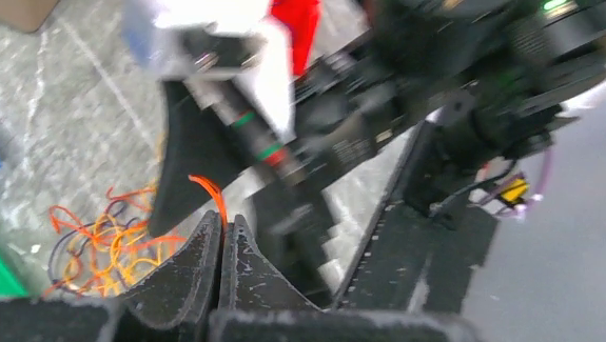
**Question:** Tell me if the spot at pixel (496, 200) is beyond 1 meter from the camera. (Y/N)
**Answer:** N

